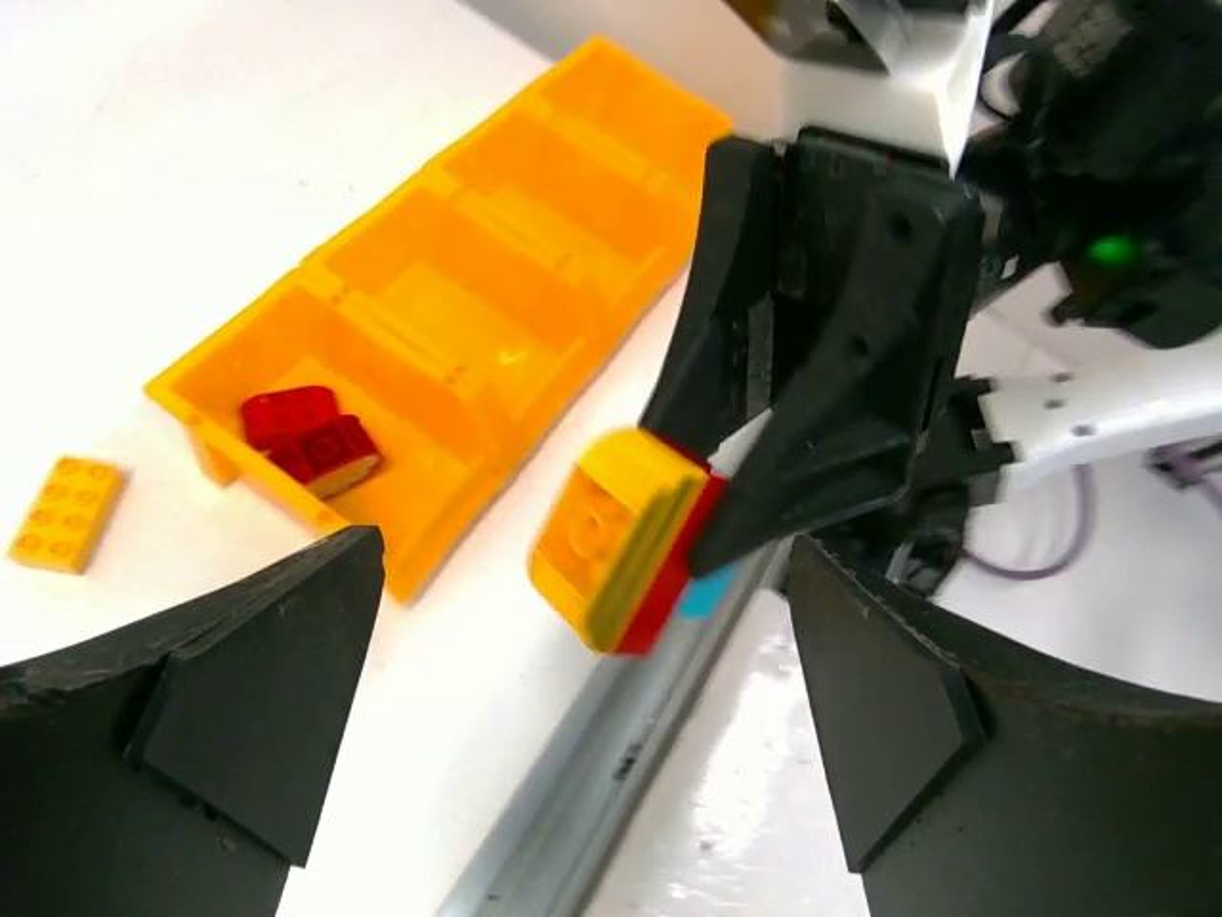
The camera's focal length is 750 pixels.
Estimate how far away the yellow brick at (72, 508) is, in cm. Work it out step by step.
Real span: about 6.5 cm
Edge pixels: (43, 568), (97, 461)
Span in the image = sqrt((97 - 43)^2 + (568 - 461)^2) = 120 px
Distance = focal length * real span / span in the image = 750 * 6.5 / 120 = 40.6 cm
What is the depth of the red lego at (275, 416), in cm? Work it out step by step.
Real span: about 5.8 cm
Edge pixels: (245, 431), (331, 390)
Span in the image = sqrt((331 - 245)^2 + (431 - 390)^2) = 95 px
Distance = focal length * real span / span in the image = 750 * 5.8 / 95 = 45.8 cm
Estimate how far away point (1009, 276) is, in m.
0.253
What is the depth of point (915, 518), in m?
0.476
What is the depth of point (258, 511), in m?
0.466
